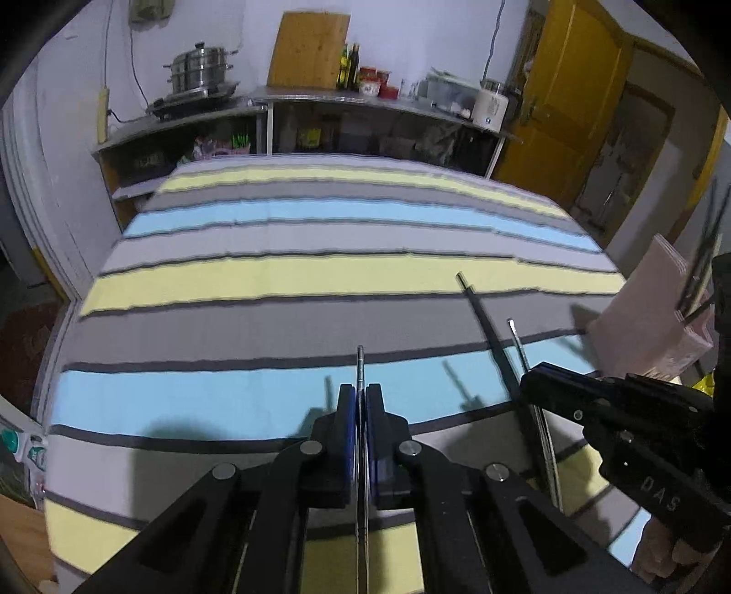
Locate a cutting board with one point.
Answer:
(309, 50)

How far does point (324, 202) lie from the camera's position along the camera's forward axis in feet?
0.964

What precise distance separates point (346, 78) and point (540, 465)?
1.502m

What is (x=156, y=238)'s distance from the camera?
0.220 m

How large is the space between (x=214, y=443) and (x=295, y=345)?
3.22 inches

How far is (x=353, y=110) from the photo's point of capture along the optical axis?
1072mm

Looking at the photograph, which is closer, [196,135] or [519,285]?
[519,285]

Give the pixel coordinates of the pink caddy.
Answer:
(649, 315)

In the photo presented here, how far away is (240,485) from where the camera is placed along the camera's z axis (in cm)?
6.2

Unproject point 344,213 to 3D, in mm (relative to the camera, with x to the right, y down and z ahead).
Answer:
(-18, -112, 284)

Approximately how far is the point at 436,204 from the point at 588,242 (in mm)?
357

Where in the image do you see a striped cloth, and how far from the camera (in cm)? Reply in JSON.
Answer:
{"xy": [320, 274], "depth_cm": 22.1}

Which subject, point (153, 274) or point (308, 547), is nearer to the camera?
point (308, 547)

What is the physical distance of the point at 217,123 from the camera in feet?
2.494

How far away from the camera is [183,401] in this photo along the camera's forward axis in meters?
0.140

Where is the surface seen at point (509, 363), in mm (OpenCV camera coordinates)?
(114, 35, 195)

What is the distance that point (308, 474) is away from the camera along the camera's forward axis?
71 millimetres

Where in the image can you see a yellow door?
(567, 92)

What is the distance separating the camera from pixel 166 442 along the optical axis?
4.81 inches

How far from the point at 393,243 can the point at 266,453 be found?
0.693ft

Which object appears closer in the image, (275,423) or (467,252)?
(275,423)
